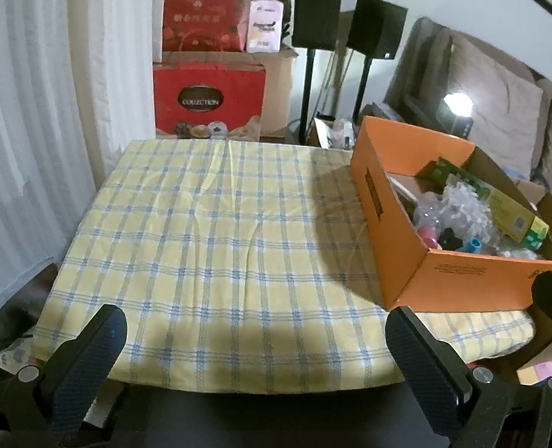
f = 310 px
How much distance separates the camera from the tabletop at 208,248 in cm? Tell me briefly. Around 33.3 cm.
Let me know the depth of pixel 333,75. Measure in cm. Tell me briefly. About 115.5 cm from the camera.
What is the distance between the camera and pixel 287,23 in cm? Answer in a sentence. It's roughly 87.3 cm from the lens.
